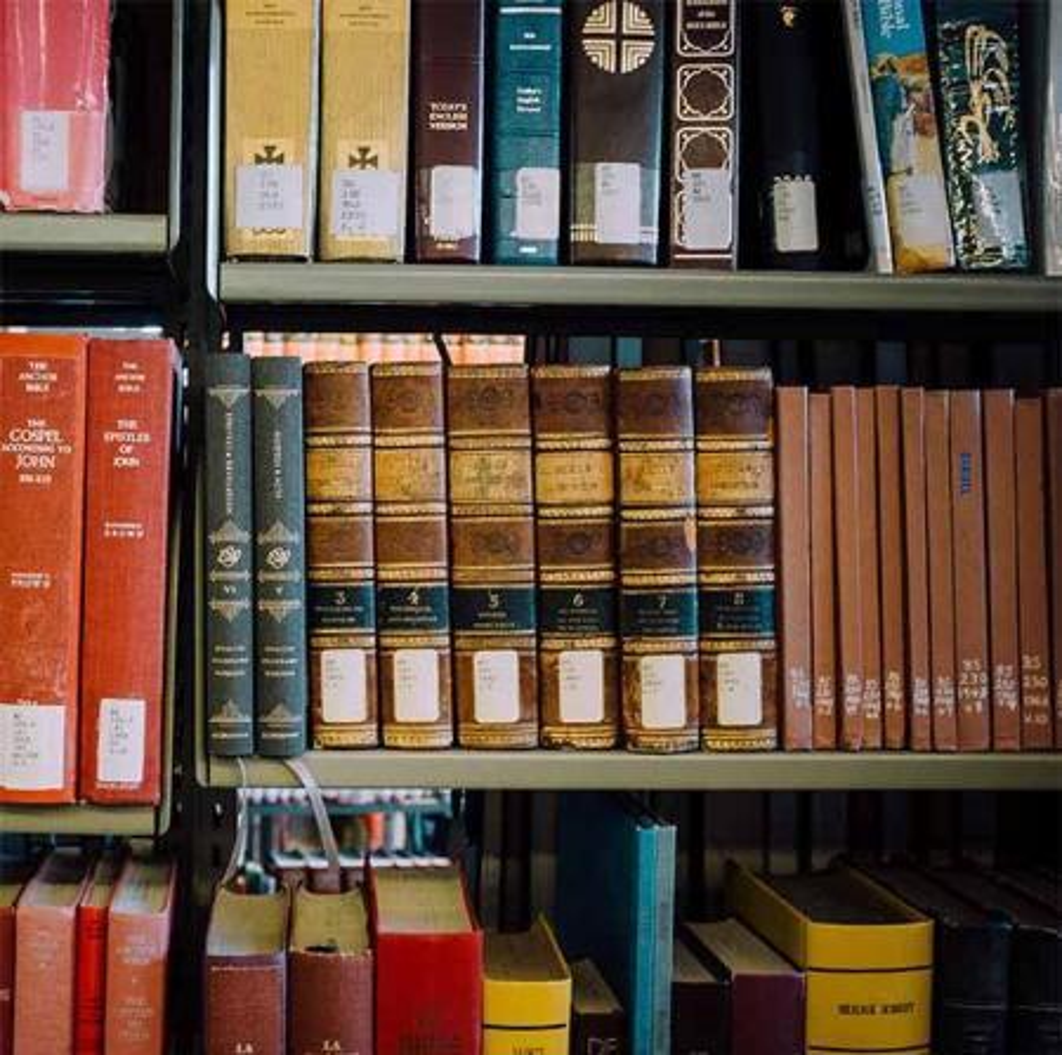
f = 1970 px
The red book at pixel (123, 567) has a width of 4 centimeters.
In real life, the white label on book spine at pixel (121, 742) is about 4 centimeters long.
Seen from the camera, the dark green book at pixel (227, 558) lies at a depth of 106 centimeters.
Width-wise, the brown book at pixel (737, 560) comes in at 4 centimeters.
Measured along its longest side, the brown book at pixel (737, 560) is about 21 centimeters.
